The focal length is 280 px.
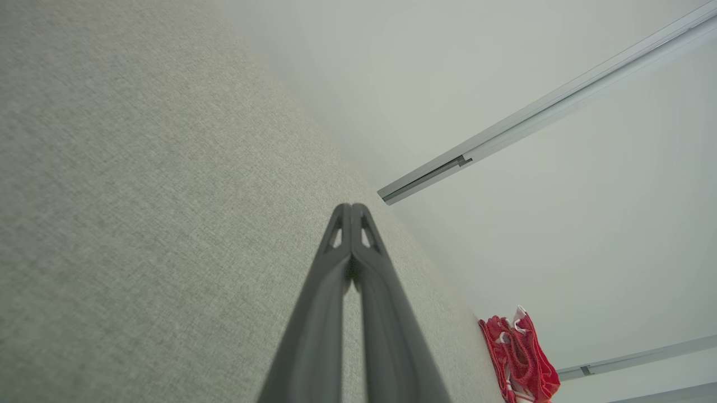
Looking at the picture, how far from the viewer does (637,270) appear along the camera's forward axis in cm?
78.1

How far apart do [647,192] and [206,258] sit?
964 millimetres

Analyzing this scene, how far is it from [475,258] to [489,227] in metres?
0.124

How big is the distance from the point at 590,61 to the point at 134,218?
31.11 inches

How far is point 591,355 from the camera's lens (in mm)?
996

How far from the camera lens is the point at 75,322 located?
0.374 feet

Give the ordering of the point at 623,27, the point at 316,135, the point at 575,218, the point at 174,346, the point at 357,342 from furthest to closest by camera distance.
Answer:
the point at 575,218 → the point at 623,27 → the point at 316,135 → the point at 357,342 → the point at 174,346

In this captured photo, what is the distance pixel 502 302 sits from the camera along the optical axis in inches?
36.97

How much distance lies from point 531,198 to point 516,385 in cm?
46.0

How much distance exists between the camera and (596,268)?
2.639ft

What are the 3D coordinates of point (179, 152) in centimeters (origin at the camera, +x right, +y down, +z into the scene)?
(-12.7, -2.8, 19.4)

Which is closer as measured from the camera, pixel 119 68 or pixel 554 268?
pixel 119 68

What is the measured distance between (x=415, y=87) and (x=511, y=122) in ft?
0.795

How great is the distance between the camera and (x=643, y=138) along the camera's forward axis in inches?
24.06

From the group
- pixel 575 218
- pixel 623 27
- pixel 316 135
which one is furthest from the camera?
pixel 575 218

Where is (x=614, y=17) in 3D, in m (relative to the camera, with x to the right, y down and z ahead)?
(0.504, -0.343, 0.511)

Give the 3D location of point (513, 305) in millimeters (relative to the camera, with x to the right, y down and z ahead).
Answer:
(539, 392, 936)

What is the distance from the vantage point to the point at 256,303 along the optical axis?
0.602 feet

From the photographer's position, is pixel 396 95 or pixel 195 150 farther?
pixel 396 95

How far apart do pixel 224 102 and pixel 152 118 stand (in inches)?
3.13

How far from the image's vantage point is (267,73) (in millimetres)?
365

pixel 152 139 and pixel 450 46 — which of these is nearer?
pixel 152 139

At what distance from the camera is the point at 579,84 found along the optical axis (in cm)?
58.2
